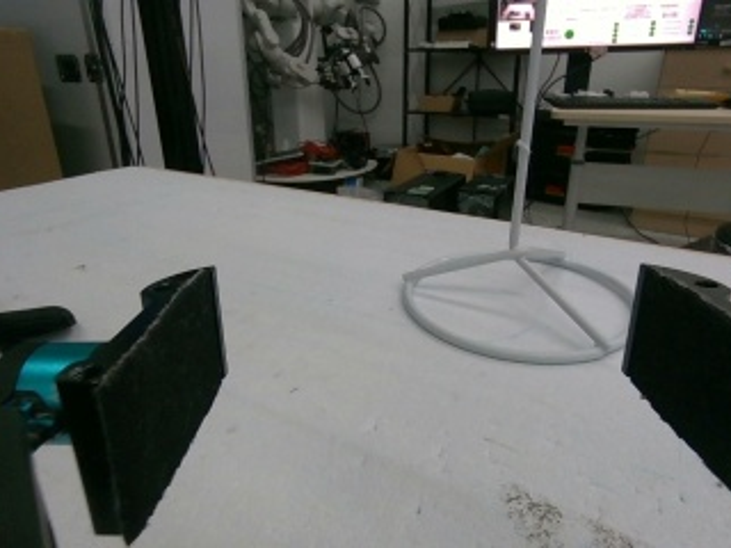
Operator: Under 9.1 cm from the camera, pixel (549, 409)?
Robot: no
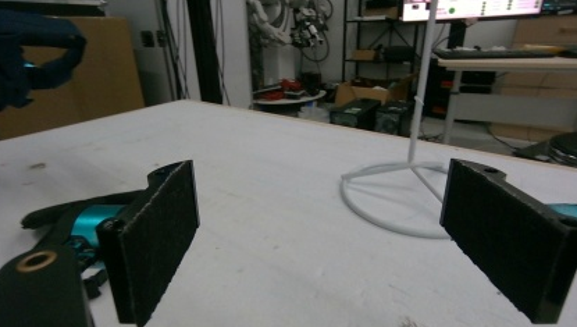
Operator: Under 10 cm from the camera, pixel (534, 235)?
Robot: yes
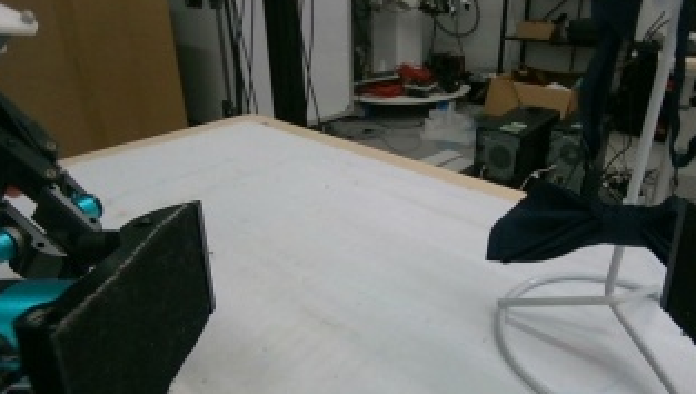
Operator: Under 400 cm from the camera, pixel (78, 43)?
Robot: yes
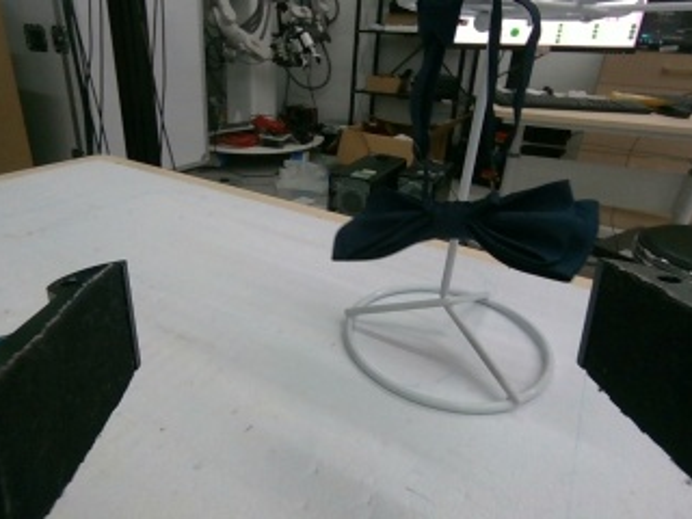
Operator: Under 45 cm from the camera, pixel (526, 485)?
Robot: yes
